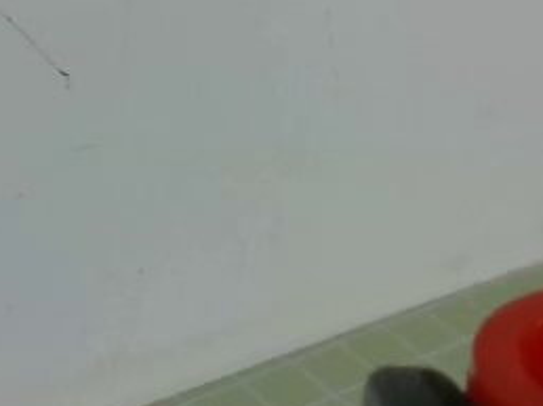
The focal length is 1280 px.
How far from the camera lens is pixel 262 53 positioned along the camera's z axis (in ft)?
2.40

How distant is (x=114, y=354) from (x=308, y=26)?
0.736ft

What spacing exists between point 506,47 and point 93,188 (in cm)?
33.3

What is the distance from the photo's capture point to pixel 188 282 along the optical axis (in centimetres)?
77.5

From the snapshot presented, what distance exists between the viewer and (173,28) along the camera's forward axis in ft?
2.23

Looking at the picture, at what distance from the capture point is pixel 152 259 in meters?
0.74

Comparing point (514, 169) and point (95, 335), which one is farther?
point (514, 169)

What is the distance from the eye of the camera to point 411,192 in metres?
0.88

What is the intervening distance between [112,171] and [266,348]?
210 mm

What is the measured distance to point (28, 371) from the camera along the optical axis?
0.71 m

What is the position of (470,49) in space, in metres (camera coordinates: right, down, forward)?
(0.129, -0.101, 0.858)

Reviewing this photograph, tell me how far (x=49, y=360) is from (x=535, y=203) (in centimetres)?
42.6

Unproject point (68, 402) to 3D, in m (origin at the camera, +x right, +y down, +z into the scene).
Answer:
(-0.118, 0.117, 0.747)

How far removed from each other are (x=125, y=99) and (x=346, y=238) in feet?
0.77

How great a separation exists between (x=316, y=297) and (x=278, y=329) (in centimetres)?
3.4

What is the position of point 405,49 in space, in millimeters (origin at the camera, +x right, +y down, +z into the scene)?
(83, -96, 813)

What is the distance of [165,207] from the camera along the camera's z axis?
2.403ft

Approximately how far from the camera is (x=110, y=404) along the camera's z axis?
0.77 meters

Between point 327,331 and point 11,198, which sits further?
point 327,331

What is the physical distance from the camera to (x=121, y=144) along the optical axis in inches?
27.13
